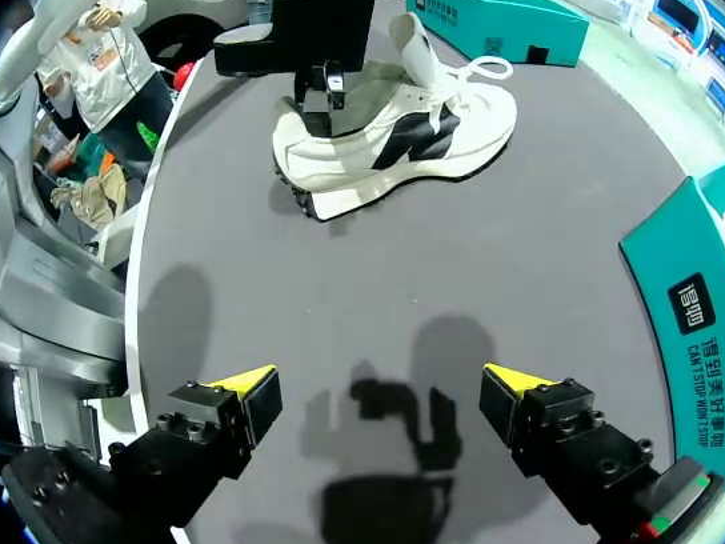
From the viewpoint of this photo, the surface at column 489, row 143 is 26.5 cm away.
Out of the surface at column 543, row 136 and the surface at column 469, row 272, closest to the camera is the surface at column 469, row 272.
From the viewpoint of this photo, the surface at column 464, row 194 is 28.3 cm away.
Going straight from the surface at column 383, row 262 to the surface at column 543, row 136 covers 29.4 cm.
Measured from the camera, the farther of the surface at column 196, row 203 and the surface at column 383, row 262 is the surface at column 196, row 203.
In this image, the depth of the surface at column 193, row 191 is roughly 35.3 cm.
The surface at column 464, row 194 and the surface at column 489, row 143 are 6.7 cm apart.
